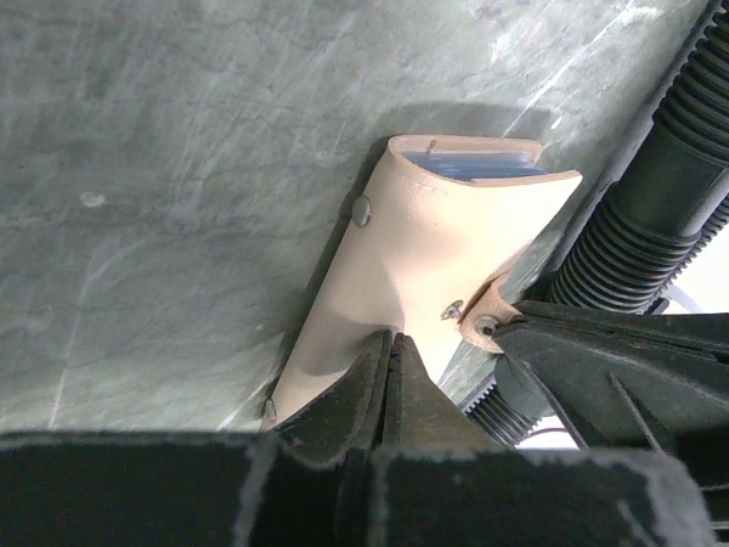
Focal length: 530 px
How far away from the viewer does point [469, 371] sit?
That's 0.331m.

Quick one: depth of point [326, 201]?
That's 0.116m.

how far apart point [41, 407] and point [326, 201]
The distance is about 0.067m.

